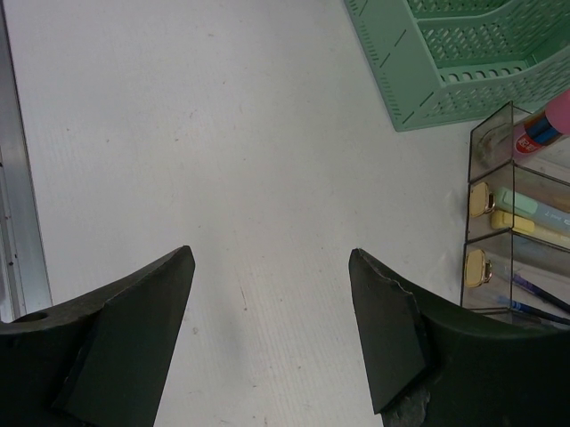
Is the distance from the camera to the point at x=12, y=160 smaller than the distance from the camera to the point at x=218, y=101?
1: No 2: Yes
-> 2
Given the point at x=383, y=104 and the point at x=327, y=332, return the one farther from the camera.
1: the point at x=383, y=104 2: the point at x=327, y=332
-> 1
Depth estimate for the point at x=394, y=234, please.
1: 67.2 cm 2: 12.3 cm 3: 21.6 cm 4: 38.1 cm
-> 4
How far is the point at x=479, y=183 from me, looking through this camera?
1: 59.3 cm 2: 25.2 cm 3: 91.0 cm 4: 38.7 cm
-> 4
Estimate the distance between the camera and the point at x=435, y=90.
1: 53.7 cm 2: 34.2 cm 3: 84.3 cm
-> 2
